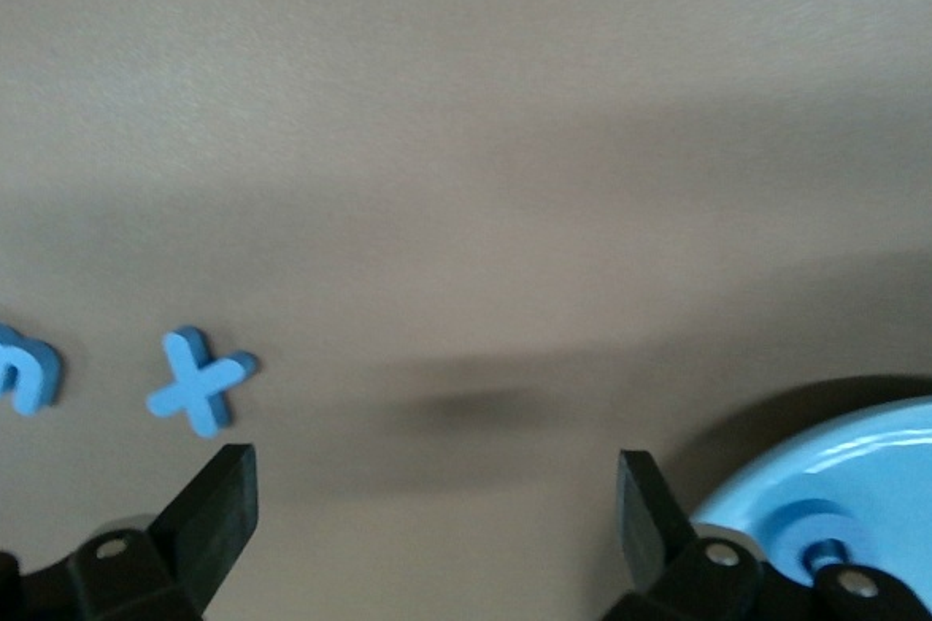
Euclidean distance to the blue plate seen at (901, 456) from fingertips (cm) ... 14.8
